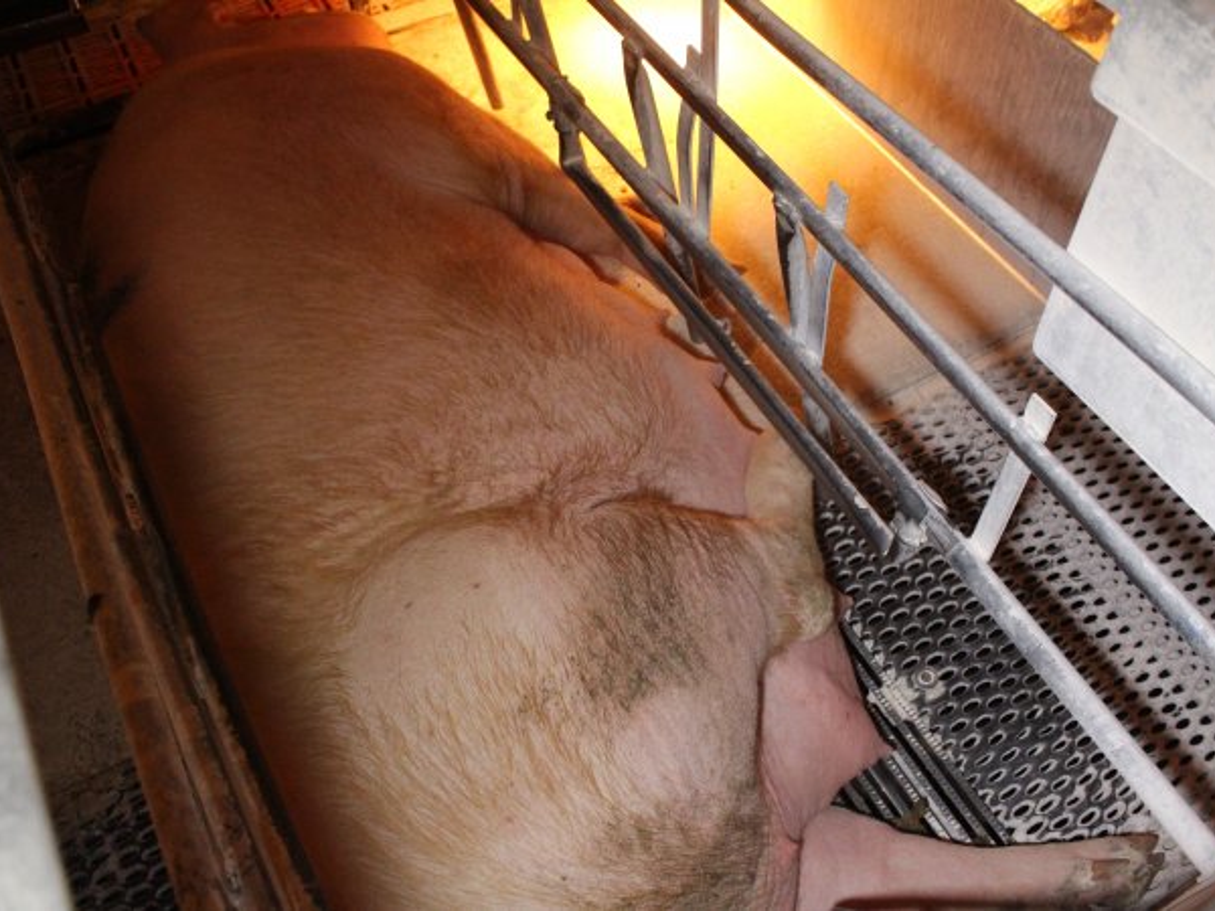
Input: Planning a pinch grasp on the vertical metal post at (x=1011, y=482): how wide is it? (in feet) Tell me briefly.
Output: About 0.1 feet across.
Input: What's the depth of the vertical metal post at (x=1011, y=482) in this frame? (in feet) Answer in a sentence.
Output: It's 4.7 feet away.
